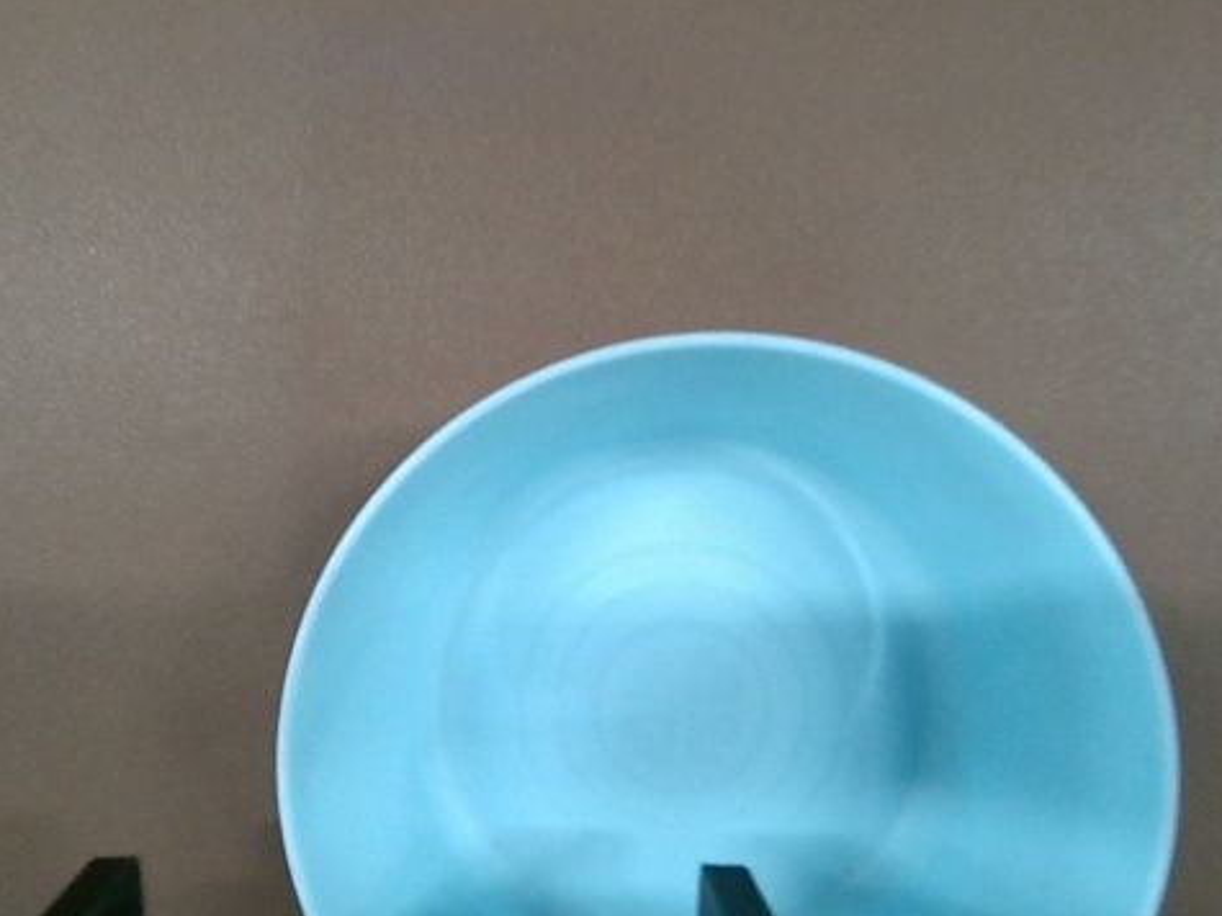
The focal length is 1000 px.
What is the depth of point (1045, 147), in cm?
17.1
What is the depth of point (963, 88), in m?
0.171
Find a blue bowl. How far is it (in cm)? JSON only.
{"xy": [747, 734], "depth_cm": 17.6}
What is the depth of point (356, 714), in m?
0.157
